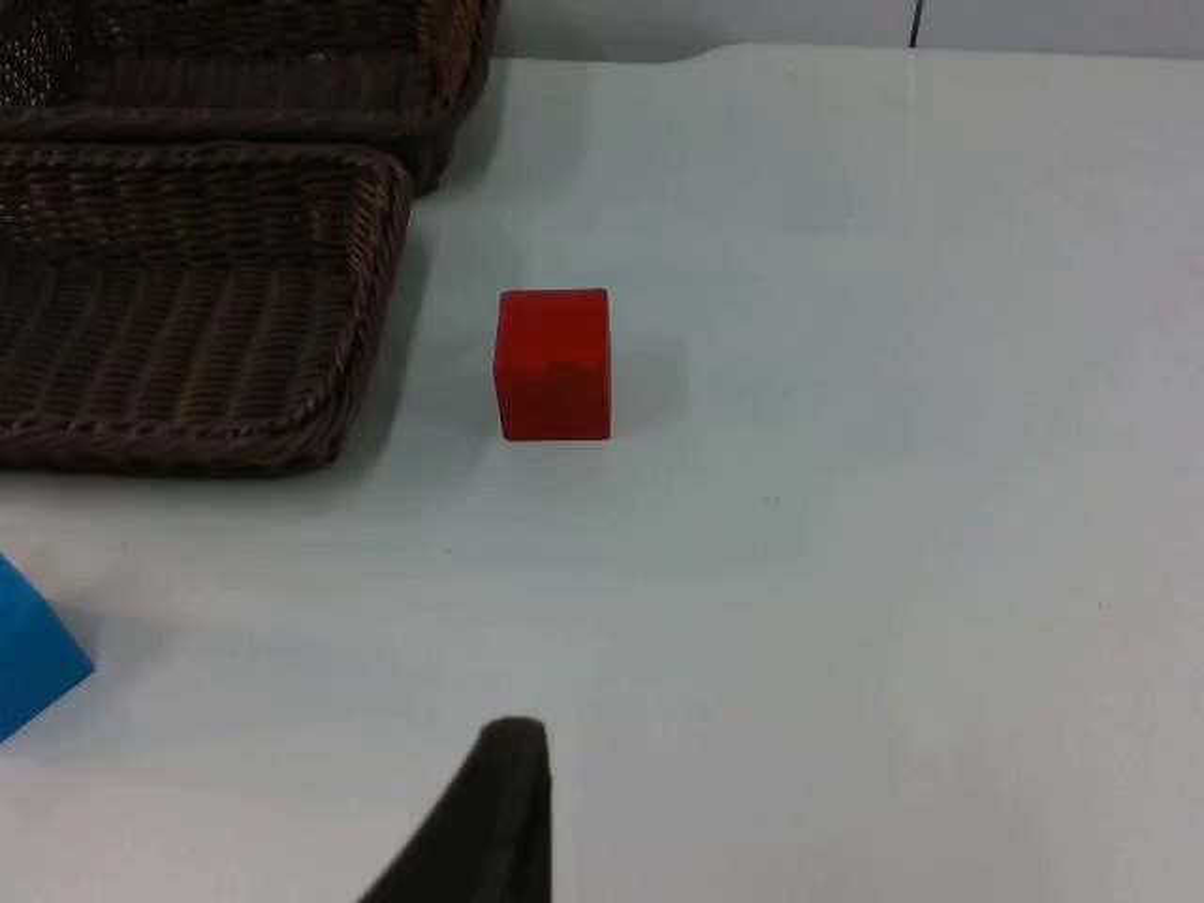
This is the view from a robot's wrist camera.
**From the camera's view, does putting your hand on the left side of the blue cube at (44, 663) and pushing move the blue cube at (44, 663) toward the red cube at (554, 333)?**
yes

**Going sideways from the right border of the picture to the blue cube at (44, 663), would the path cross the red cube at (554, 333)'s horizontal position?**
yes

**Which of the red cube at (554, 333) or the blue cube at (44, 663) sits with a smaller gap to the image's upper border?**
the red cube

